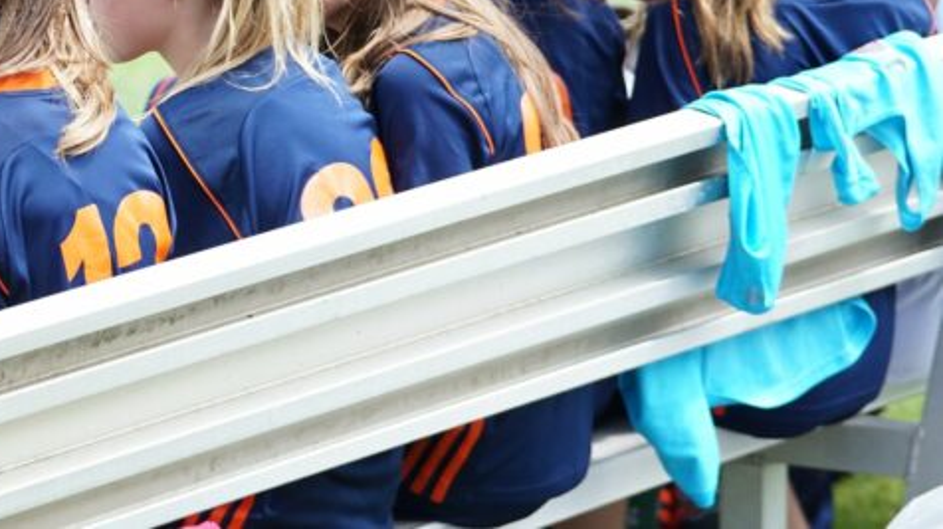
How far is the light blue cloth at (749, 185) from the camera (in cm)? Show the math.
Edges: (735, 87), (766, 311)
Physical size ≈ 32.0 cm
Size in pixels = √((766 − 735)² + (311 − 87)²) = 226 px
Focal length ≈ 4950 px
Distance = focal length × physical size / size in pixels = 4950 × 32.0 / 226 = 700.9 cm
